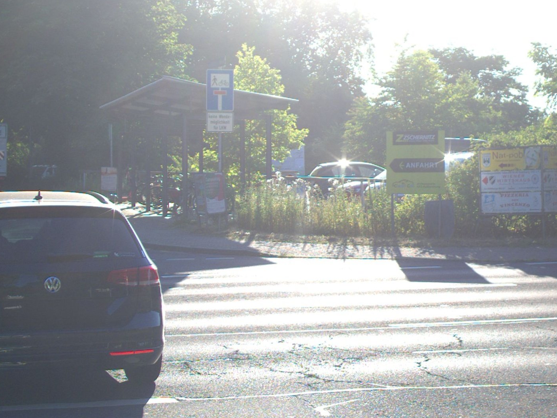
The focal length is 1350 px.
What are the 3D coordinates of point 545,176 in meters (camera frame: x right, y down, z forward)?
(5.18, -0.63, 26.22)

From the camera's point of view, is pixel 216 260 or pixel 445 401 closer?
pixel 445 401

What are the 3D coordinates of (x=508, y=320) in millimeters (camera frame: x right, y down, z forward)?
(2567, 1232, 15078)

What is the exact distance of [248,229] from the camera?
3131 centimetres

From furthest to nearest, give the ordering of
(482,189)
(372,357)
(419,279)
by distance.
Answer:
1. (482,189)
2. (419,279)
3. (372,357)

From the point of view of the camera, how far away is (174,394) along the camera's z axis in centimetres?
976

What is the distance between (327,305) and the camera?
664 inches

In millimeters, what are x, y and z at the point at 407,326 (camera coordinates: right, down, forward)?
(1372, 1243, 14380)

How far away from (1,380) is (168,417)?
45.3 inches

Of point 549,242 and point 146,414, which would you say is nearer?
point 146,414

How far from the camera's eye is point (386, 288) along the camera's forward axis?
19.1 meters

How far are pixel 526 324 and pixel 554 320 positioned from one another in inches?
16.6

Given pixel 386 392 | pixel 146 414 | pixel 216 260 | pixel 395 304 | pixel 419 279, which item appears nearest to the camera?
pixel 146 414

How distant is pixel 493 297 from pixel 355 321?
121 inches

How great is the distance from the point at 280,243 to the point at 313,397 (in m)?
17.3

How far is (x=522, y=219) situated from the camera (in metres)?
26.7

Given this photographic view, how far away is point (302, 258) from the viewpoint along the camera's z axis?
24.4 meters

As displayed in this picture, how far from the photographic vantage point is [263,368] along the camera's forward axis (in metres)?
11.5

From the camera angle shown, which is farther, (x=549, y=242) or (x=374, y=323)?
(x=549, y=242)

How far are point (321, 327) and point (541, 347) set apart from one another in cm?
263

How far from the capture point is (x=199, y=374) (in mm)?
11255

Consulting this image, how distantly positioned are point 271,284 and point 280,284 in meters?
0.18

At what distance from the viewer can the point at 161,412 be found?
31.0 ft
